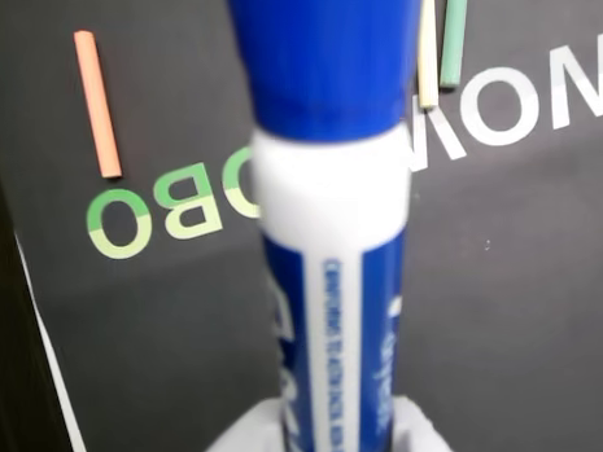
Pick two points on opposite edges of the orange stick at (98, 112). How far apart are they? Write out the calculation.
True size ≈ 8.0 cm
Opposite edges: (82, 31), (112, 176)
Apparent size = √((112 − 82)² + (176 − 31)²) = 148 px
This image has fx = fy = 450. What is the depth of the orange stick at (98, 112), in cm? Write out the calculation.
Distance from the camera = focal length × true size / apparent size = 450 × 8.0 / 148 = 24.3 cm
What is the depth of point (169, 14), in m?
0.248
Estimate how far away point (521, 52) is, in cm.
23.0
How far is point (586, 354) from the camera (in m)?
0.234
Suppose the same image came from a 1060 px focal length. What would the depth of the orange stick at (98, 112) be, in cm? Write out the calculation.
Distance from the camera = focal length × true size / apparent size = 1060 × 8.0 / 148 = 57.3 cm
